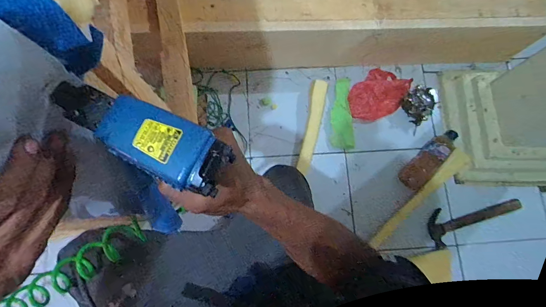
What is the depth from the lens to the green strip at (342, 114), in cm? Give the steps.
Edge pixels: (338, 78), (344, 150)
Actual size parallel to the image plane ~ 23.2 cm
Size in the image = sqrt((344 - 338)**2 + (150 - 78)**2) = 72 px
Focal length ~ 310 px
Distance = focal length * actual size / size in the image = 310 * 23.2 / 72 = 99.9 cm
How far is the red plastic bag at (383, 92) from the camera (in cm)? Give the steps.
Edge pixels: (349, 92), (407, 92)
Actual size parallel to the image plane ~ 19.3 cm
Size in the image = 407 - 349 = 58 px
Distance = focal length * actual size / size in the image = 310 * 19.3 / 58 = 103.2 cm
